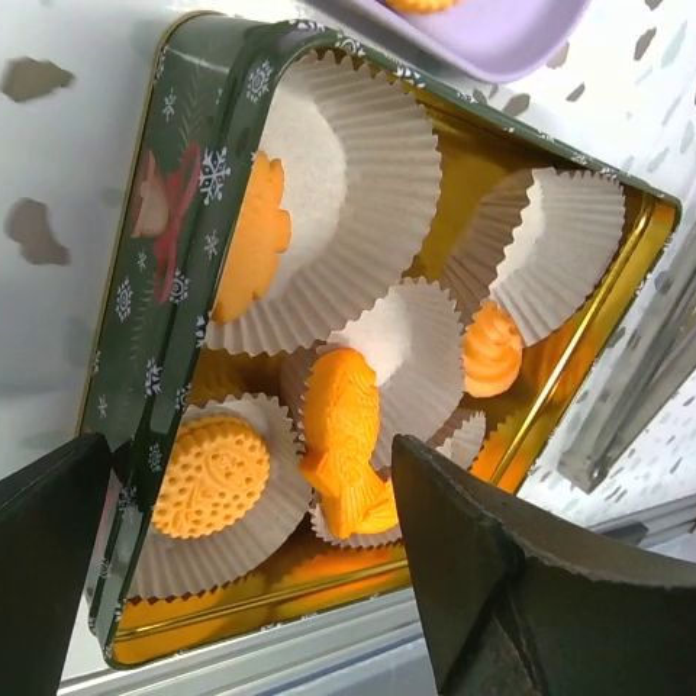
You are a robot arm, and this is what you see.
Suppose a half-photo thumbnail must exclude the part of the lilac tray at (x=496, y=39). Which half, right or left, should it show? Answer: left
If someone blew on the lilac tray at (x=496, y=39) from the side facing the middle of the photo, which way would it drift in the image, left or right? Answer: right
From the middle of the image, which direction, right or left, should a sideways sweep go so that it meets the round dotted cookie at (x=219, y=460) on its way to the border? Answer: left
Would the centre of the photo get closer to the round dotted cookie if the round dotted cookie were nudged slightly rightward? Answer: yes
